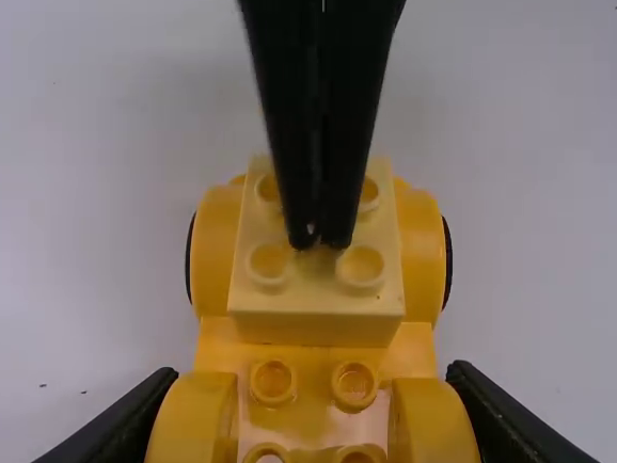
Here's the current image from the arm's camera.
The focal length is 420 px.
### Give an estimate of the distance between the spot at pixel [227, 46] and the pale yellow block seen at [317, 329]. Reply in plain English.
Going straight from the spot at pixel [227, 46] to the pale yellow block seen at [317, 329] covers 14.5 centimetres.

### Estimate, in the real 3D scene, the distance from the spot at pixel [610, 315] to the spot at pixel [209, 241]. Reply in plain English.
Measured point to point, the spot at pixel [610, 315] and the spot at pixel [209, 241] are 11.1 centimetres apart.

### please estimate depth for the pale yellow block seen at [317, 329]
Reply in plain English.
In camera coordinates, the pale yellow block seen at [317, 329] has a depth of 7.9 centimetres.

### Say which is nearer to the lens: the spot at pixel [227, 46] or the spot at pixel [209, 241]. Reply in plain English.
The nearer to the camera, of the spot at pixel [227, 46] and the spot at pixel [209, 241], is the spot at pixel [209, 241].

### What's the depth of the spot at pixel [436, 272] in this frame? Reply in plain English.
From the viewpoint of this photo, the spot at pixel [436, 272] is 8.9 centimetres away.

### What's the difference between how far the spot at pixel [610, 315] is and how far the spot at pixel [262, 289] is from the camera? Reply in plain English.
With the spot at pixel [262, 289] set to zero depth, the spot at pixel [610, 315] sits at 4.0 centimetres.

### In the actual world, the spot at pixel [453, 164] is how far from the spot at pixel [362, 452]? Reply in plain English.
The vector from the spot at pixel [453, 164] to the spot at pixel [362, 452] has a length of 10.3 centimetres.

